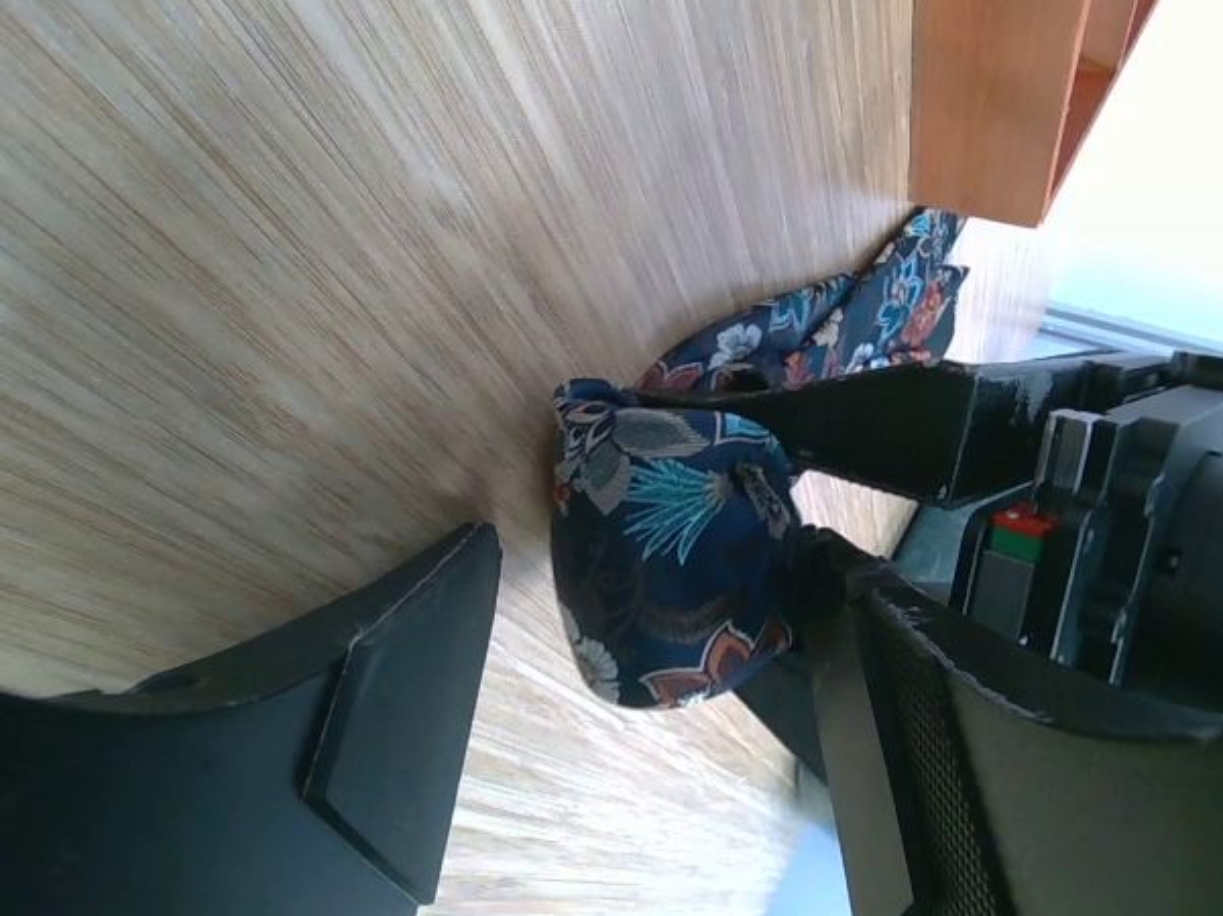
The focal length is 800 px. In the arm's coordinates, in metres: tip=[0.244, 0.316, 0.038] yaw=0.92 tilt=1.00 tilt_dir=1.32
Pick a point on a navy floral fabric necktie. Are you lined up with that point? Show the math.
Navy floral fabric necktie: pixel (676, 520)
Where the gripper would land if lowered straight down: (536, 493)
Error right in the image ≈ -0.010 m (measured parallel to the ground, though from here the point appears right of the landing spot)
Error up in the image ≈ 0.016 m (measured parallel to the ground, though from here the point appears below the landing spot)
Image right, in the arm's axes = (cos(yaw), sin(yaw)) = (cos(0.92), sin(0.92)) = (0.606, 0.796)
Image up, in the arm's axes = (-sin(yaw), cos(yaw)) = (-0.796, 0.606)
Move = error right × image right + error up × image up = -0.010 × (0.606, 0.796) + 0.016 × (-0.796, 0.606) = (-0.019, 0.002) m
Target = tip + move = (0.244, 0.316) + (-0.019, 0.002) = (0.225, 0.318) m
Distance to move = √((-0.019)² + 0.002²) = 0.019 m
Lined up (within 0.02 m)? 0.019 < 0.02, so yes
